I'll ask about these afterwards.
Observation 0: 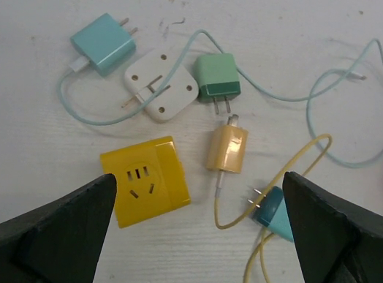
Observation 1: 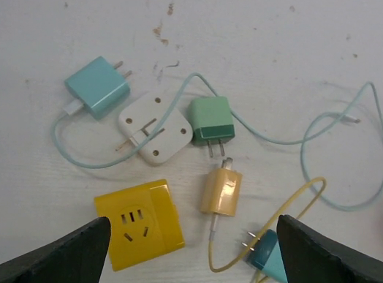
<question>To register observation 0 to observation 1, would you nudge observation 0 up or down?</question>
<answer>down</answer>
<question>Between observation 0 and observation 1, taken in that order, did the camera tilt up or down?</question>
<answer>up</answer>
